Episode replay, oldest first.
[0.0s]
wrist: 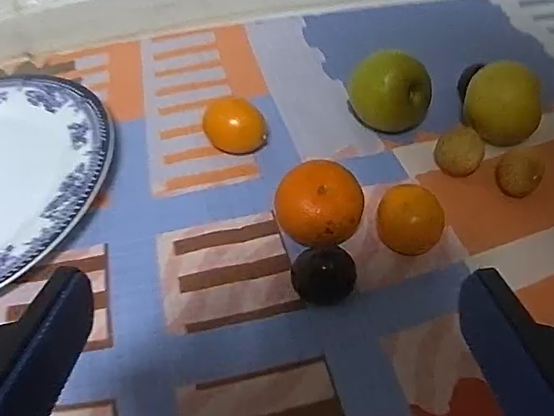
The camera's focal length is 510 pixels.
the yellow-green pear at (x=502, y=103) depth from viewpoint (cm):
27
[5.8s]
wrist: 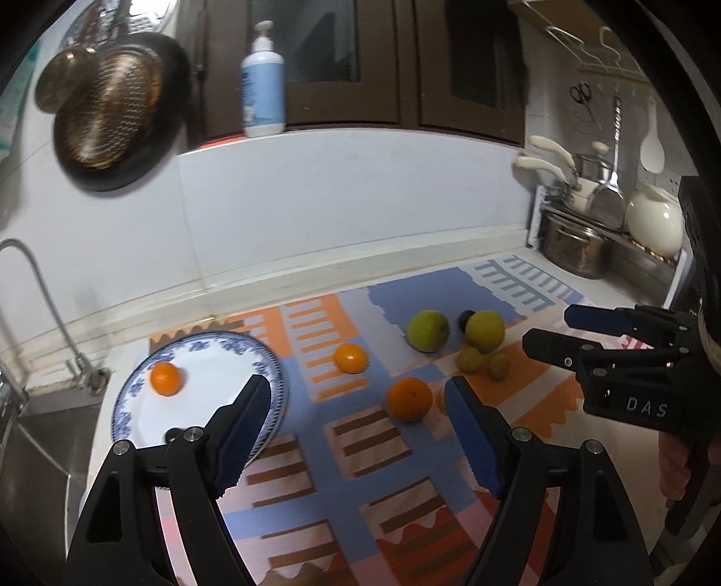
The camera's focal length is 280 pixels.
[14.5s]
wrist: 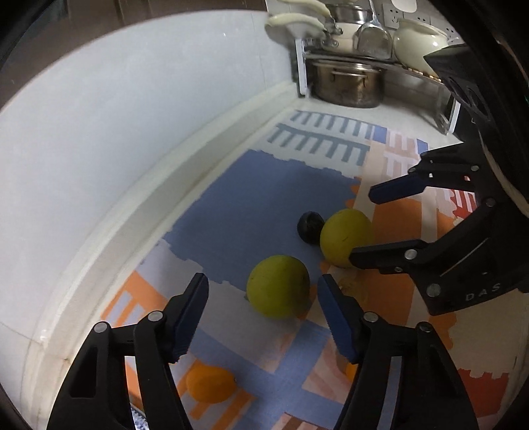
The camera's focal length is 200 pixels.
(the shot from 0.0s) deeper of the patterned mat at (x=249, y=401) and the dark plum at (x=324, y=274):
dark plum
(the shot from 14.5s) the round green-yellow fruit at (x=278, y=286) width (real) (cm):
5
